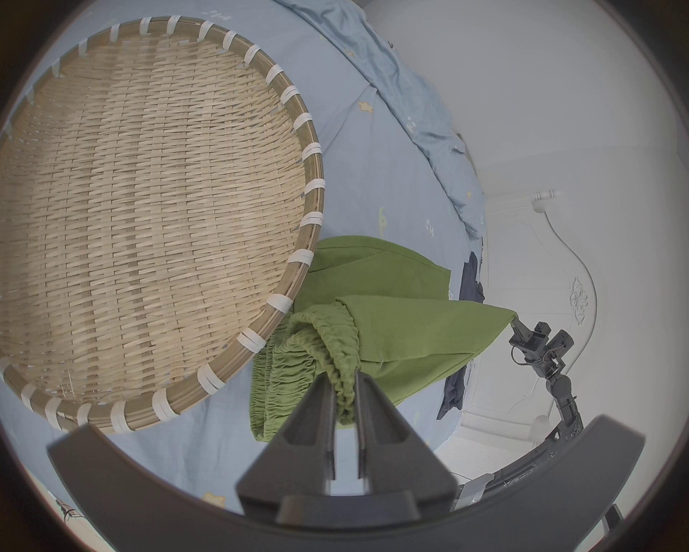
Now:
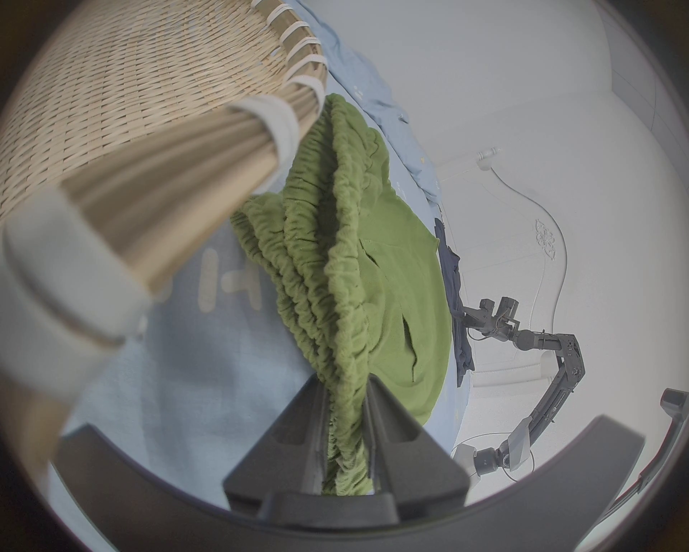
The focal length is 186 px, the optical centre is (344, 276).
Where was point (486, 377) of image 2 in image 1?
[474, 420]
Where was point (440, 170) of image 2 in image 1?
[493, 202]
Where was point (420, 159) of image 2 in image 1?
[467, 192]
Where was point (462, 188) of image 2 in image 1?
[511, 225]
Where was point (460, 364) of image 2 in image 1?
[448, 399]
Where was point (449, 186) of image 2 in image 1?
[498, 220]
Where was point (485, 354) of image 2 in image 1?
[483, 398]
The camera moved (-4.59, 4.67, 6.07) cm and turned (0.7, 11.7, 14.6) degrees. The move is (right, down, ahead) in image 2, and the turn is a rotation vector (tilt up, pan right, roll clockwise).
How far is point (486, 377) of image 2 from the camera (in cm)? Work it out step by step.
Same point in image 1: (474, 420)
Lens distortion: too large to triangulate
Depth: about 71.7 cm
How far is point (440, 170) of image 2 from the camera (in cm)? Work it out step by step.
Same point in image 1: (493, 202)
Lens distortion: too large to triangulate
Depth: about 114.8 cm
